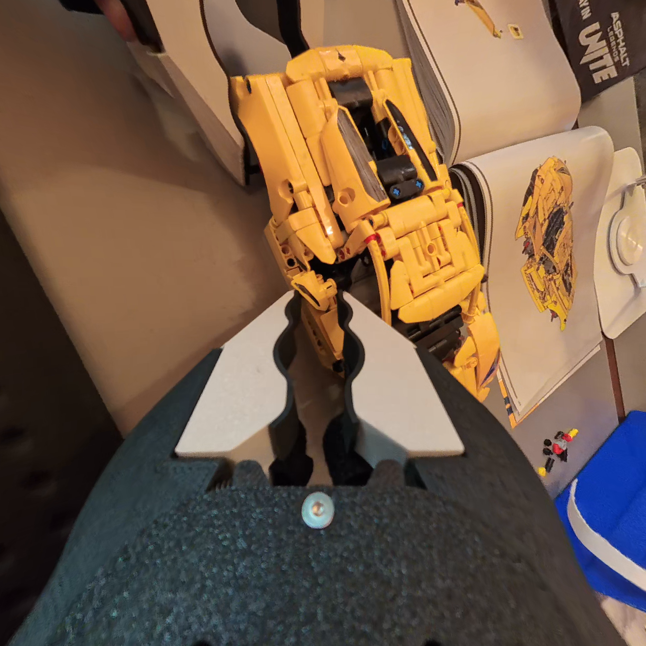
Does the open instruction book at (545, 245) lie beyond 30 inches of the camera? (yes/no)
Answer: No
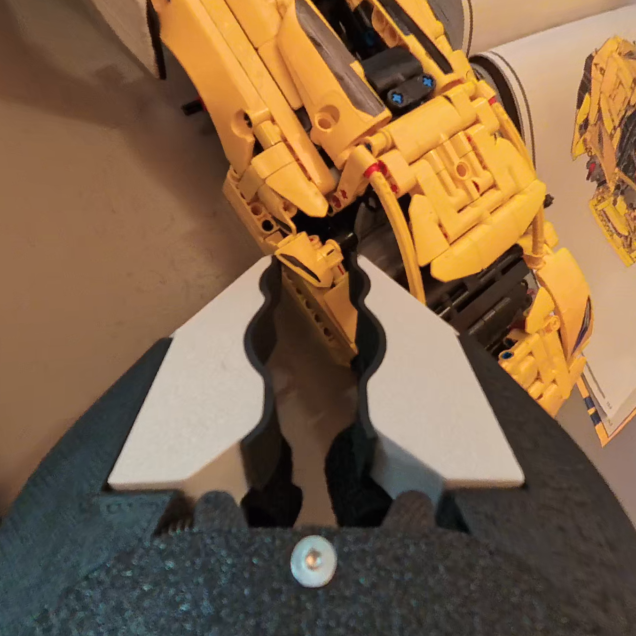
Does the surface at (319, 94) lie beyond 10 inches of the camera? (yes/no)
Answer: No
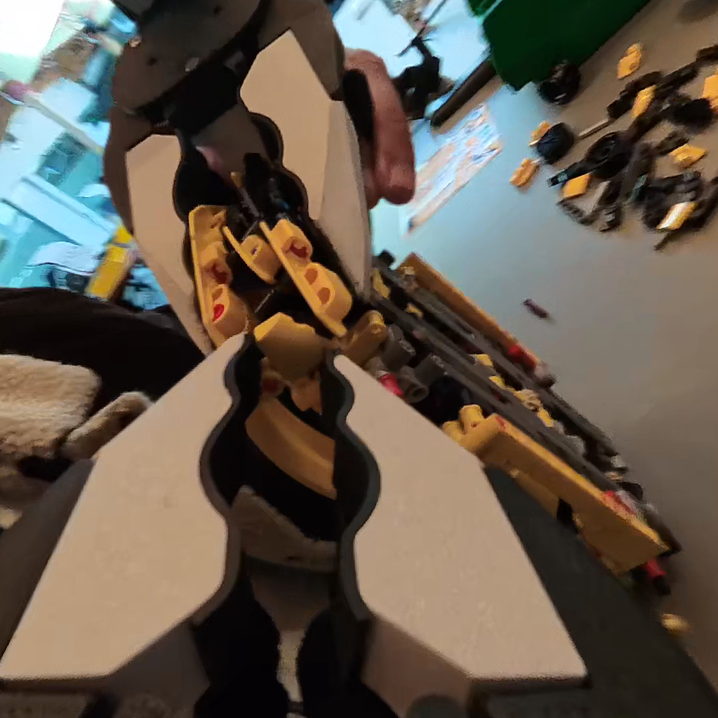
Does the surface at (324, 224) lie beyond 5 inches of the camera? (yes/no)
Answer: Yes
